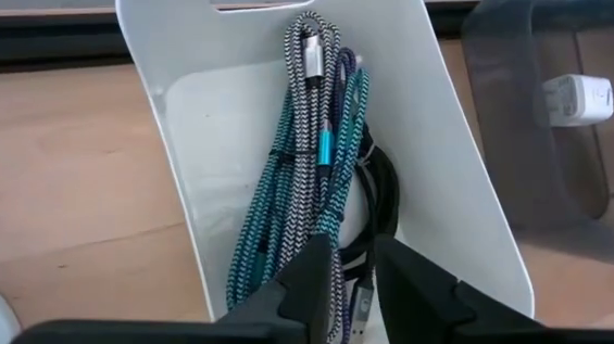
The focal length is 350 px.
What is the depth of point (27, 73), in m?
0.178
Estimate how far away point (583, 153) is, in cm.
28.1
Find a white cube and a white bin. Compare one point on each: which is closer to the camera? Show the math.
White cube: at (578, 98), depth ≈ 23.6 cm
White bin: at (443, 152), depth ≈ 18.1 cm
Depths: 18.1 < 23.6
Answer: white bin
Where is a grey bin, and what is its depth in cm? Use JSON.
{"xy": [524, 109], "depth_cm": 22.1}
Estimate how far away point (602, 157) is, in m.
0.286
